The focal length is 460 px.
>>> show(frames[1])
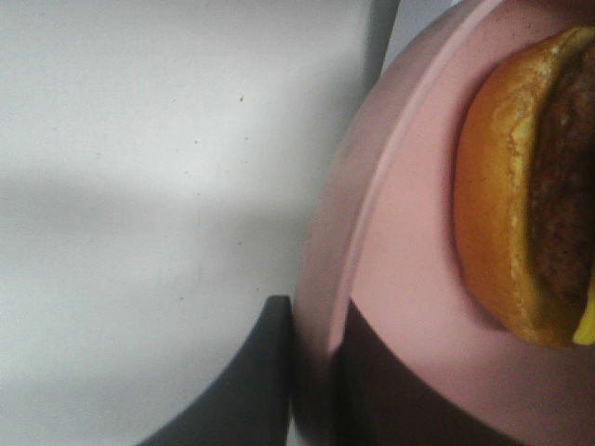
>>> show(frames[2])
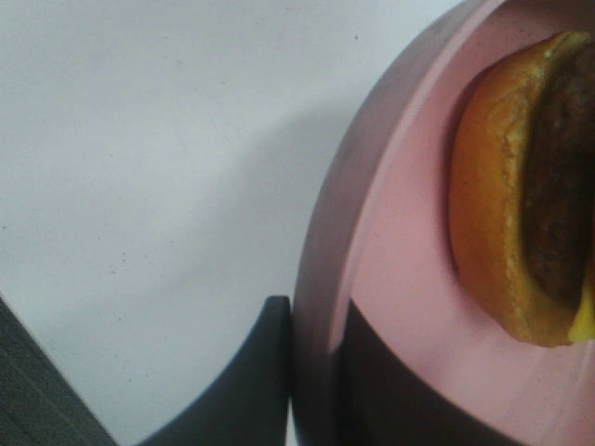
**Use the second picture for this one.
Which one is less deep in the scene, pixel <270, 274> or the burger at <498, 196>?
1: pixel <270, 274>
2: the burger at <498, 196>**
2

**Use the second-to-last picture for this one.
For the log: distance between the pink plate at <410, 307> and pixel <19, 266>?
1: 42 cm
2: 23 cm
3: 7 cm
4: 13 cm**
4

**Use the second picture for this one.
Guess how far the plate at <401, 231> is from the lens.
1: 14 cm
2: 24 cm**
1

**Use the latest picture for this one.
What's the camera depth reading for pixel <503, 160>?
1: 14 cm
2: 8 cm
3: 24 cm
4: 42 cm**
1

